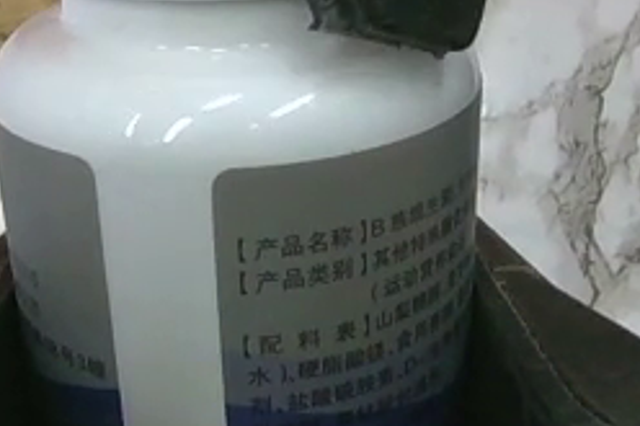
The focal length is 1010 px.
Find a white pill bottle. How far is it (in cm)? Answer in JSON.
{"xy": [238, 189], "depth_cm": 8.4}
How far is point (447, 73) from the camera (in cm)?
9.5
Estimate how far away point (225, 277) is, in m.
0.086
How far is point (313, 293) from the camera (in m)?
0.088
